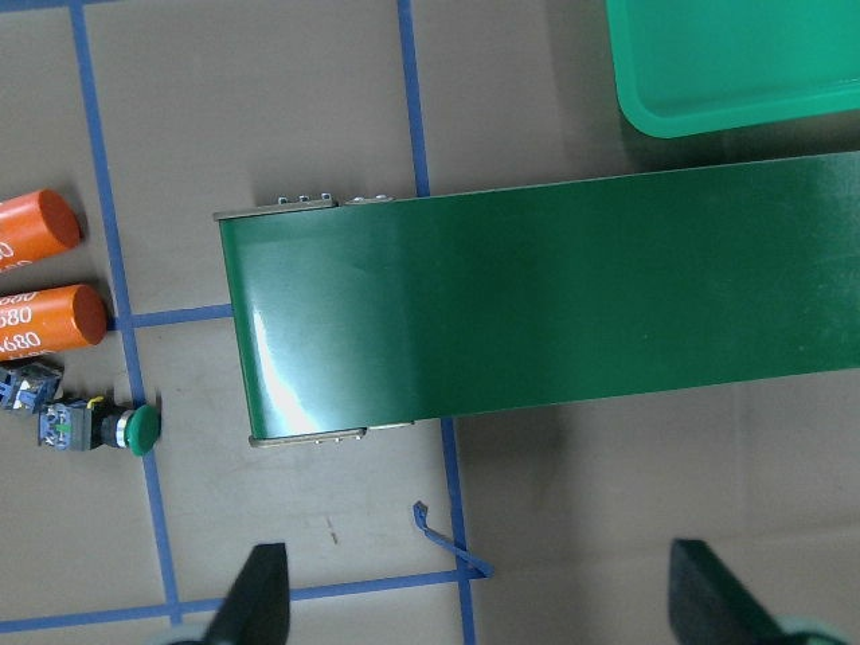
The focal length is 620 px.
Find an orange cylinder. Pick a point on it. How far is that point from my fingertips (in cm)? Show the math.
Where the fingertips would meet: pixel (481, 548), depth ≈ 16.0 cm
Orange cylinder: pixel (61, 319), depth ≈ 43.6 cm
Forward = object depth - fingertip depth = 43.6 - 16.0 = 27.6 cm
Right of the fingertips ≈ -27.5 cm
Down from the fingertips ≈ -6.0 cm
Total distance = sqrt(forward^2 + right^2 + down^2) = sqrt(27.6^2 + (-27.5)^2 + (-6.0)^2) = 39.4 cm
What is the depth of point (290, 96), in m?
0.468
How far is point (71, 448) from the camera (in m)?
0.461
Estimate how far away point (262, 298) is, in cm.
41.4
